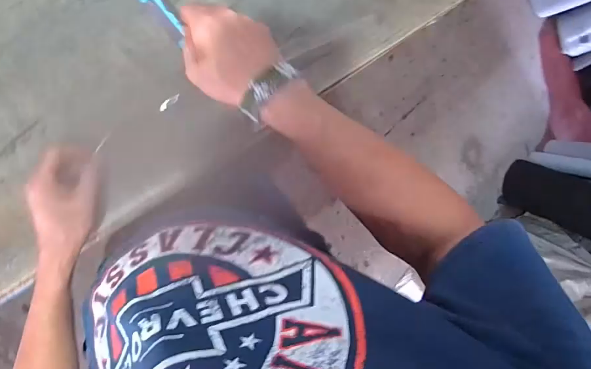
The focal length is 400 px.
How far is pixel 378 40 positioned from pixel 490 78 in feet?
4.19

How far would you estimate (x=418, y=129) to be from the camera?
58.96 inches

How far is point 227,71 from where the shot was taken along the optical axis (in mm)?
336

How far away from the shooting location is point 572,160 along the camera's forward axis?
1595mm

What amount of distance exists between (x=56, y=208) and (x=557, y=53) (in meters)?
2.25

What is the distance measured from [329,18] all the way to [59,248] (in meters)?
0.45

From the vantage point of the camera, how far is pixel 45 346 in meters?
0.34

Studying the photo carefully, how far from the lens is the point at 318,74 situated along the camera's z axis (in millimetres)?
534

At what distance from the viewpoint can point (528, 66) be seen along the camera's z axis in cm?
167.0

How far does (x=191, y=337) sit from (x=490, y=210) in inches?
72.12

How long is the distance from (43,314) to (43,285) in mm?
31

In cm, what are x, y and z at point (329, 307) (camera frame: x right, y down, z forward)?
(2.4, 8.0, 25.4)

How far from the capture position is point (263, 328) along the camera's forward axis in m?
0.24

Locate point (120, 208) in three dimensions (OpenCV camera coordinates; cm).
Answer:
(-21.4, 3.2, 46.6)

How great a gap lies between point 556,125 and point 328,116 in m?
2.01

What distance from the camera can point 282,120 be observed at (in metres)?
0.34

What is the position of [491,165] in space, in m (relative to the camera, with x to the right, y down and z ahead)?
(0.894, -0.067, 1.672)

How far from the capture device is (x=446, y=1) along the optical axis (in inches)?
22.70
